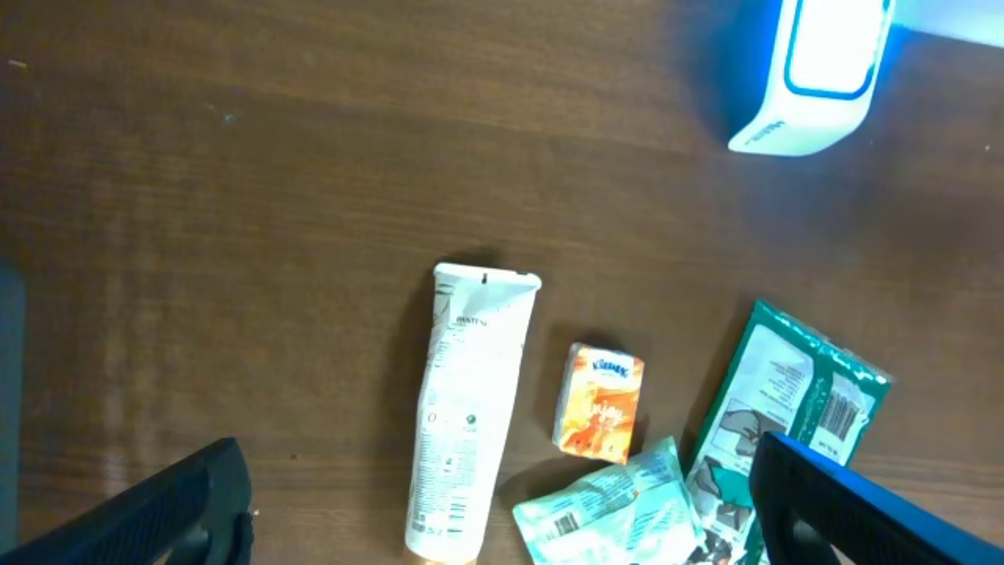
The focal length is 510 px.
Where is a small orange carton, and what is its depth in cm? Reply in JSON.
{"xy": [598, 402], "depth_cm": 35.4}
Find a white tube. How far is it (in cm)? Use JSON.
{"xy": [482, 308], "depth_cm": 34.0}
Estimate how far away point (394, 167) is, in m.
0.365
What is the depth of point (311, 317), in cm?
34.7
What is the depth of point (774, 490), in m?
0.087
